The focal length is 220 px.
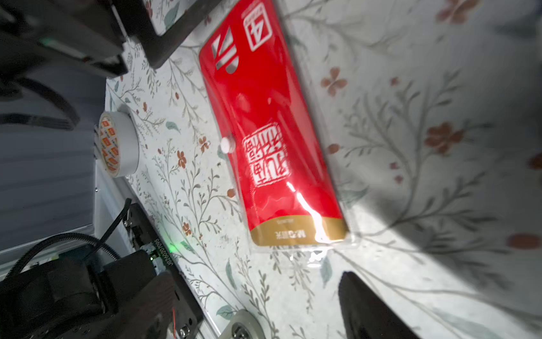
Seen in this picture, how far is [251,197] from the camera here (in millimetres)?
170

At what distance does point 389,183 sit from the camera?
4.59 inches

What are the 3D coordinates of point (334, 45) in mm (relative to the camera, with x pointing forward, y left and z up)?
(121, -35, 65)

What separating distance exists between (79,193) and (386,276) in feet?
2.041

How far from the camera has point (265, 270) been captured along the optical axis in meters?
0.182

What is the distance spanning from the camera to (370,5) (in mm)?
108

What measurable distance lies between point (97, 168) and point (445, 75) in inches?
22.16

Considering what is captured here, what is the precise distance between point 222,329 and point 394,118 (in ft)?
0.824

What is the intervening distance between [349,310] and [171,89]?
23.7cm

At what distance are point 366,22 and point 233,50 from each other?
8.9 centimetres

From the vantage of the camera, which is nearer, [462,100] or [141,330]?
[141,330]

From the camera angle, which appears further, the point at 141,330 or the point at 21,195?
the point at 21,195

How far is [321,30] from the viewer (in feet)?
0.406

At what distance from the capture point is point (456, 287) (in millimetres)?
107

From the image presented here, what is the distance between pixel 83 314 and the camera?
0.679 feet

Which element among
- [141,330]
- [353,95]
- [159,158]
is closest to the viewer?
[141,330]

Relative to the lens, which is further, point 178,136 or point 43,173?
point 43,173

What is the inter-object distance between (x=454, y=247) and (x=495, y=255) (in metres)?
0.013

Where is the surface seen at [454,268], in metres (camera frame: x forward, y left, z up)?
(0.106, -0.084, -0.042)

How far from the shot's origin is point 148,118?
0.267m

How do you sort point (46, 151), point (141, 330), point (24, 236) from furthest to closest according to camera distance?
point (24, 236)
point (46, 151)
point (141, 330)

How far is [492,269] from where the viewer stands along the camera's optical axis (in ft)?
0.325

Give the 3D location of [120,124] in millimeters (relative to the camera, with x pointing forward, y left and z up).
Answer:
(289, 212, 60)
